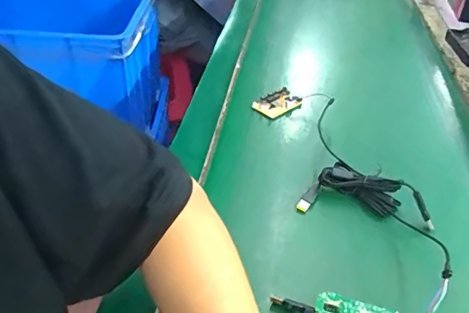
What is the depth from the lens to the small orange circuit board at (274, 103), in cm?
70.0
